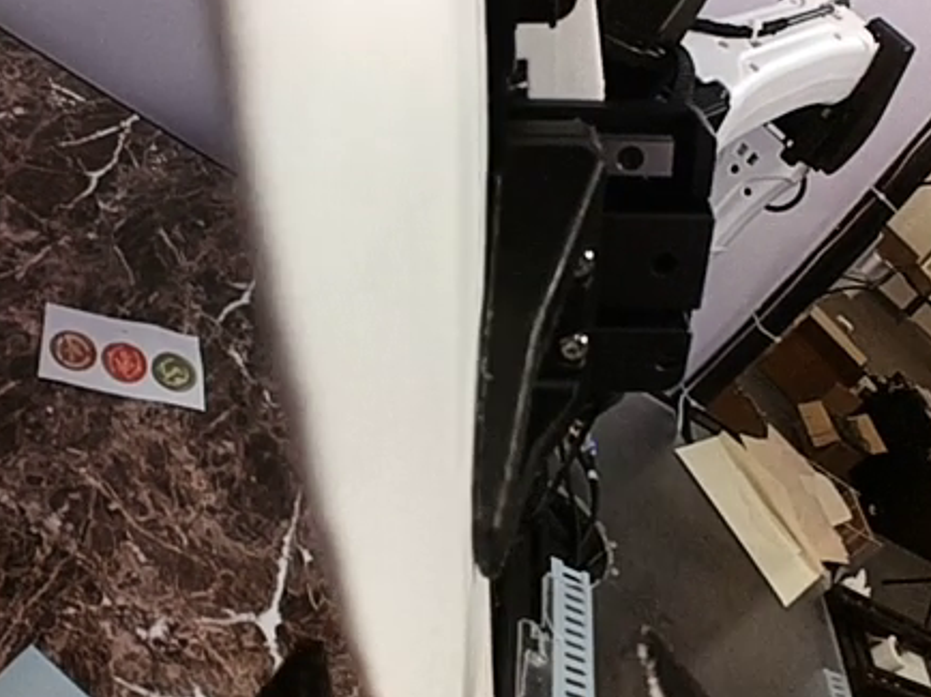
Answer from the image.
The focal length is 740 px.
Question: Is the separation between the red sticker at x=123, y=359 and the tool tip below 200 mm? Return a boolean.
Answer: False

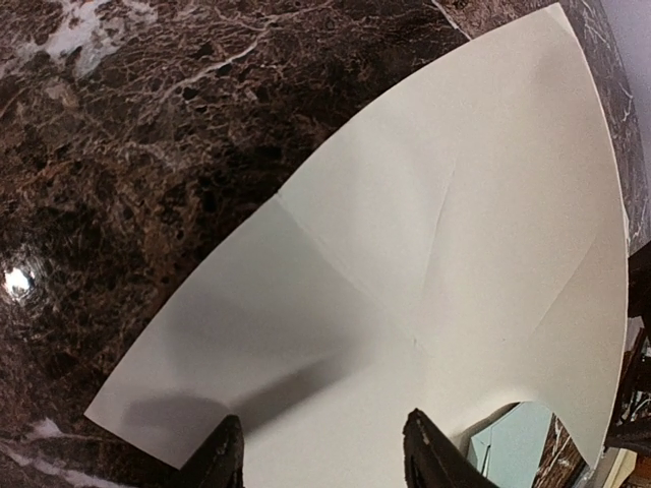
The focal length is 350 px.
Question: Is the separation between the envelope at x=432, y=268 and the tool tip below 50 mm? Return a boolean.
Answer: False

